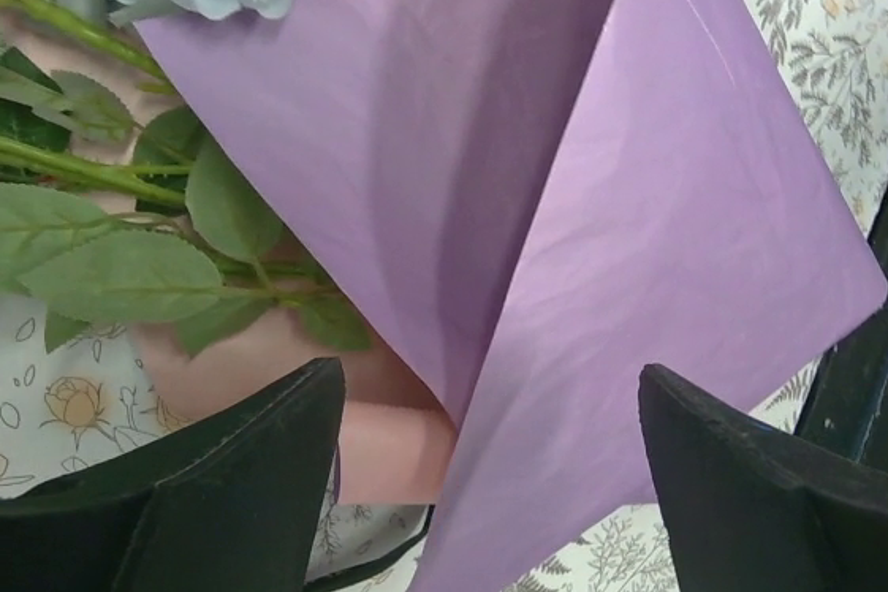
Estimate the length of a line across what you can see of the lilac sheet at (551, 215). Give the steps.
True span ≈ 17.2 cm
Opposite edges: (354, 298), (797, 114)
Span in pixels = √((797 − 354)² + (298 − 114)²) = 480 px
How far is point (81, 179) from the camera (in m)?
0.203
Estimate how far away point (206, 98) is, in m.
0.180
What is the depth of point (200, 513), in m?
0.079
